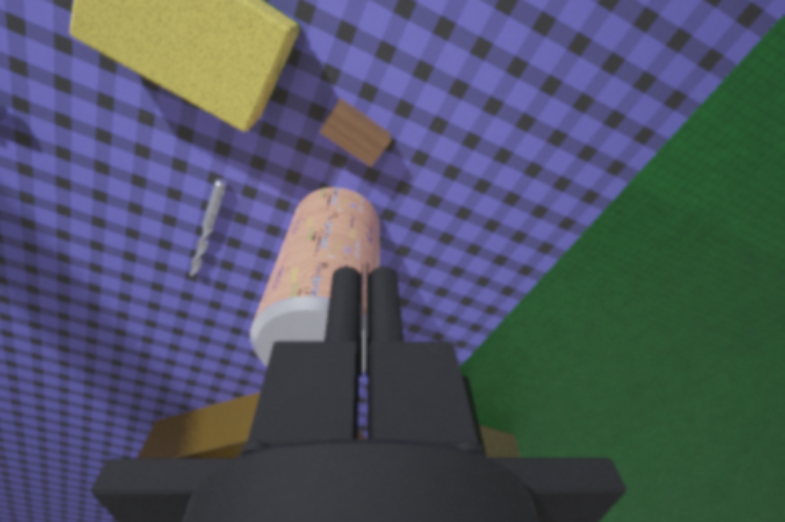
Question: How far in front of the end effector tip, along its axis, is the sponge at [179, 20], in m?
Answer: 0.119 m.

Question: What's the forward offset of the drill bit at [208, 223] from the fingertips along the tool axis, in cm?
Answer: 14.4 cm.

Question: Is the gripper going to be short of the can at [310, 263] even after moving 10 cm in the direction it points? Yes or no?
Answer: No.

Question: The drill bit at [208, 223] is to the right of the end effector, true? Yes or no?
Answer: No.

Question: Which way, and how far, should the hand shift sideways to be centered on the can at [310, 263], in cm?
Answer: Left: 2.9 cm.

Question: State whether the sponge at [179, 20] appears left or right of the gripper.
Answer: Left.

